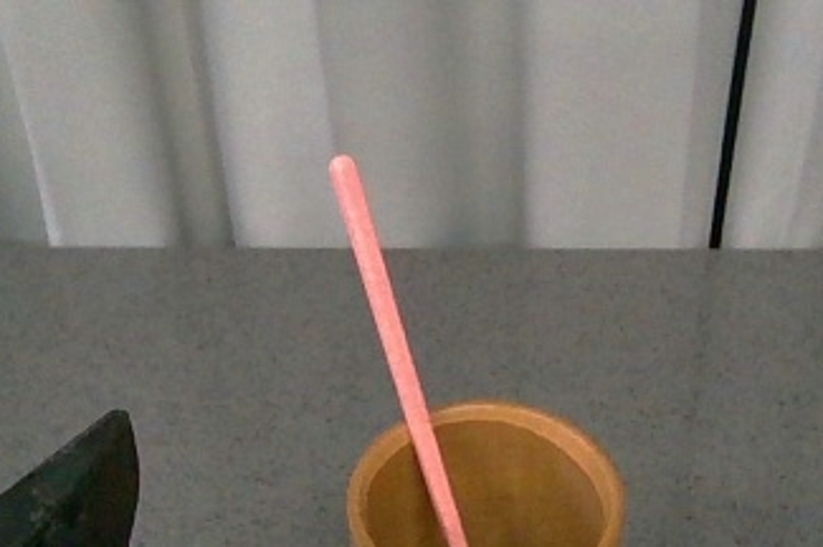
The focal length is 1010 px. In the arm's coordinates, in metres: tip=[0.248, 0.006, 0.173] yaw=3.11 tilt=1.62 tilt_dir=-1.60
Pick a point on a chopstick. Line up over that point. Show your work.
Chopstick: pixel (403, 383)
Going straight down, the gripper lands: below the picture
Gap right in the picture ≈ -0.026 m
Gap up in the picture ≈ 0.179 m
Picture right, in the arm's axes = (cos(yaw), sin(yaw)) = (cos(3.11), sin(3.11)) = (-1.000, 0.032)
Picture up, in the arm's axes = (-sin(yaw), cos(yaw)) = (-0.032, -1.000)
Move = gap right × picture right + gap up × picture up = -0.026 × (-1.000, 0.032) + 0.179 × (-0.032, -1.000) = (0.020, -0.180) m
New position = tip + move = (0.248, 0.006) + (0.020, -0.180) = (0.268, -0.174) m
Length of the move = √(0.020² + (-0.180)²) = 0.181 m
Already lined up (within 0.02 m)? 0.181 ≥ 0.02, so no
